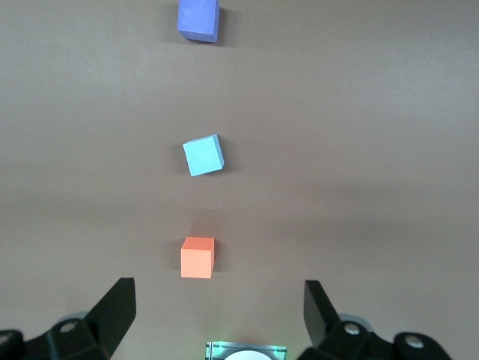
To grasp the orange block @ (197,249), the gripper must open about 6.4 cm.
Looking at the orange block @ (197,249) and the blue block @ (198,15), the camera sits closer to the blue block.
